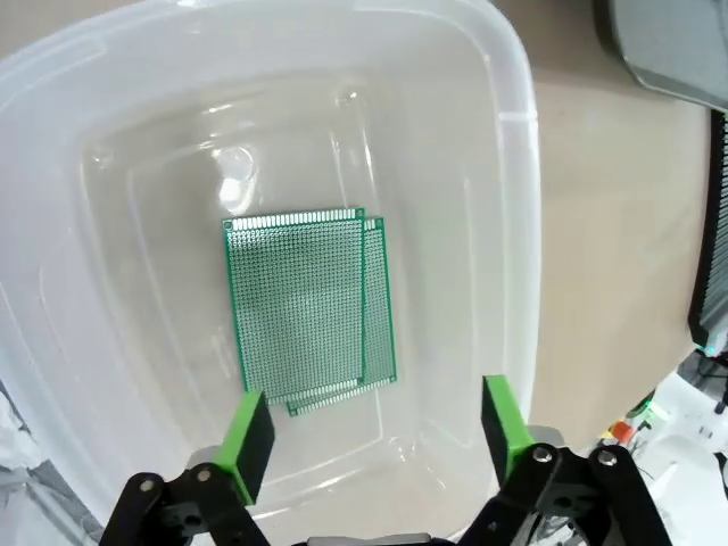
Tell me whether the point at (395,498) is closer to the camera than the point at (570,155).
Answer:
No
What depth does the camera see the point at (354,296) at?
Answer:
24.9 cm
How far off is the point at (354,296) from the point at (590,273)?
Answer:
24.3 cm
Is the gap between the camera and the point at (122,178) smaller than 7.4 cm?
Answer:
No
